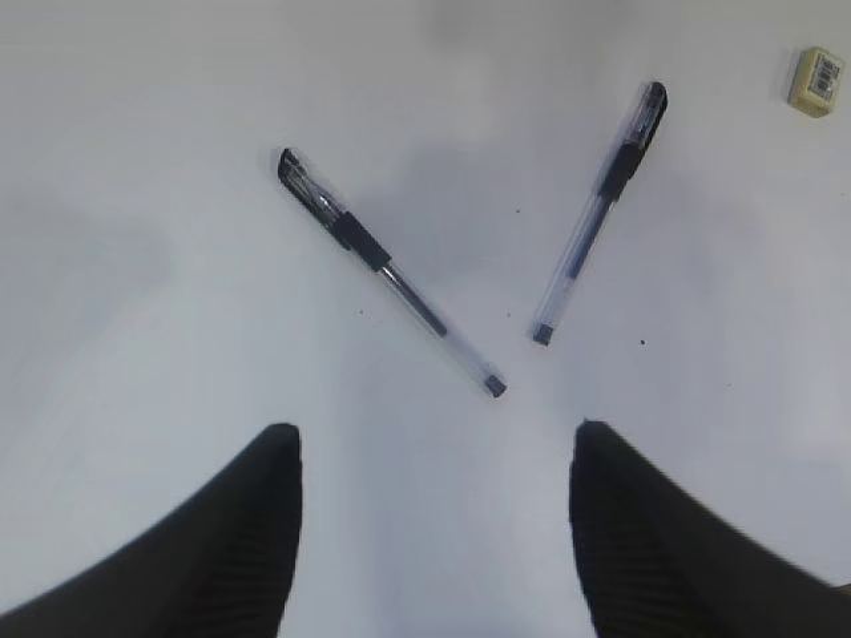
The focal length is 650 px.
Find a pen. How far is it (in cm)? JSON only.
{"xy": [343, 226], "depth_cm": 30.0}
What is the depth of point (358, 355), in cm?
30.4
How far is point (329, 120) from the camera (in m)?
0.308
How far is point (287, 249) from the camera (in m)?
0.300
